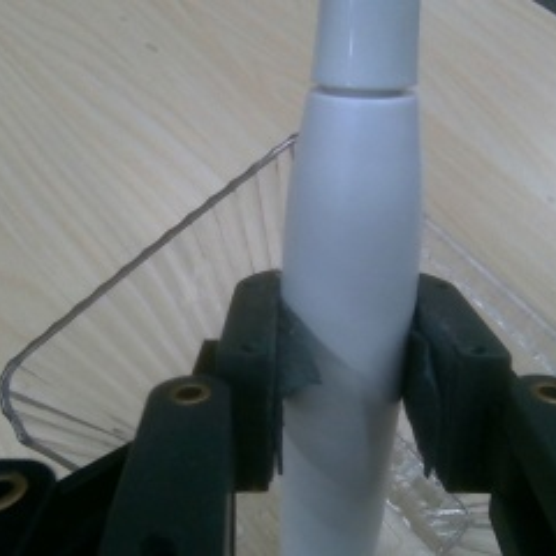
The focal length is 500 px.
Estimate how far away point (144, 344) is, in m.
0.210
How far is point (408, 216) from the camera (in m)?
0.083
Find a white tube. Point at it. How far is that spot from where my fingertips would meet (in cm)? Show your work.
Where the fingertips would meet: at (332, 316), depth: about 11.2 cm
White tube: at (353, 198), depth: about 7.9 cm
Ahead = object depth - fingertip depth = 7.9 - 11.2 = -3.3 cm
Right of the fingertips: about 0.1 cm
Down from the fingertips: about -2.1 cm
Distance = sqrt(ahead^2 + right^2 + down^2) = sqrt((-3.3)^2 + 0.1^2 + (-2.1)^2) = 3.9 cm
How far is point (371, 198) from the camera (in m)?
0.079
